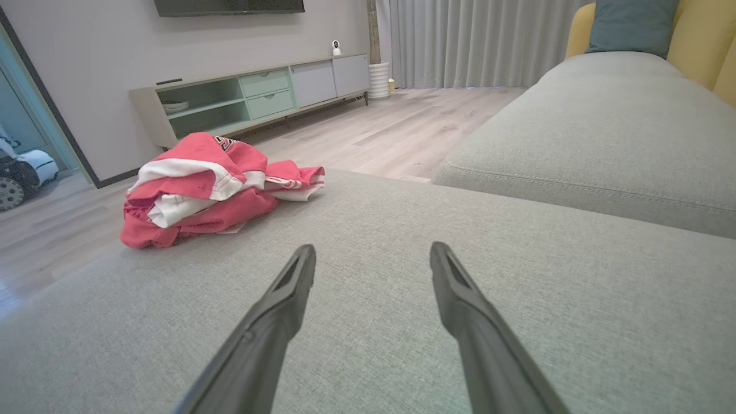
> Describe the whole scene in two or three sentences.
The view looks across a light grey upholstered seat in a living room, with a crumpled piece of clothing on the left and two dark gripper fingers in the foreground. Behind it, a long low cabinet stands against the wall on a wood-look floor, and grey curtains hang at the back. More seating with a cushion is on the right.
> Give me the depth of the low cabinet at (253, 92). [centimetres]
202
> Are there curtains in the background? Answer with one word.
Yes
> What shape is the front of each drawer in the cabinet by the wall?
Each drawer front is rectangular.
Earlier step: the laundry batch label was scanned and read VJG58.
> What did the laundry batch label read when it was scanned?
It read VJG58.
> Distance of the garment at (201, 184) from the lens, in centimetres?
28
